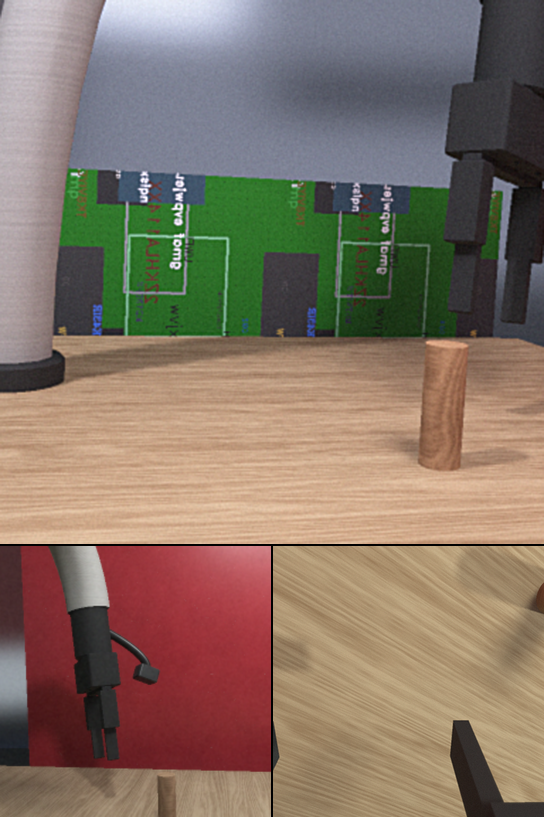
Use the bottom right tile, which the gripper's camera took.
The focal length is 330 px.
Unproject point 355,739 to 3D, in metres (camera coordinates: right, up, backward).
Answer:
(-0.035, -0.038, -0.216)

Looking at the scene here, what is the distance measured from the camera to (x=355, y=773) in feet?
0.743

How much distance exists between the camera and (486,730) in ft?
0.779

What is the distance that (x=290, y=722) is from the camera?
0.662 ft

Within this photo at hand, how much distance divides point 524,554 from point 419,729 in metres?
0.126

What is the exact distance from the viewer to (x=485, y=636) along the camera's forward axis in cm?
21.0

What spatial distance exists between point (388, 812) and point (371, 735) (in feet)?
0.225

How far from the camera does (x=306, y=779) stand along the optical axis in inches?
8.63

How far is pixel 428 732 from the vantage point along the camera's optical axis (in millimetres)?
227

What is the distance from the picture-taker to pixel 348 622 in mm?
187

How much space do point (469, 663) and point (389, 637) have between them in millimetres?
56

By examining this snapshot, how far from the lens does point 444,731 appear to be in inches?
9.04

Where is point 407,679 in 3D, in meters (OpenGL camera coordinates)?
(0.000, 0.001, -0.209)

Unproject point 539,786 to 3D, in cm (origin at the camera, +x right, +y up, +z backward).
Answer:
(10.5, -8.5, -27.0)

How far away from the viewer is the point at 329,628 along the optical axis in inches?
7.33
